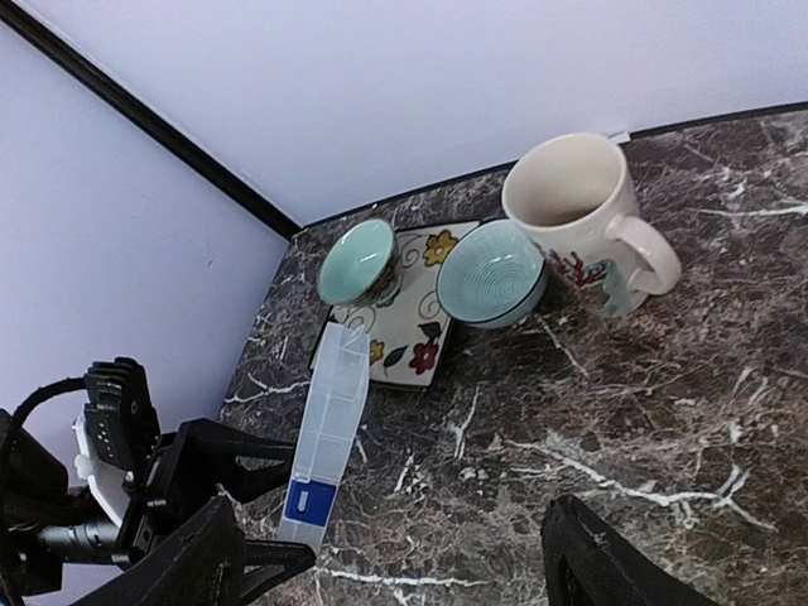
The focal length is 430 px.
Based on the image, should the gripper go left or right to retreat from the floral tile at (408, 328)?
Left
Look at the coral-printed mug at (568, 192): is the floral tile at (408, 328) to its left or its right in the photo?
Left
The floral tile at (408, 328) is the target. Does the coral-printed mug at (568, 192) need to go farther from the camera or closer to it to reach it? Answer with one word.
Farther
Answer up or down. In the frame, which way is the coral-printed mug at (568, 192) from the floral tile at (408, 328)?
Up
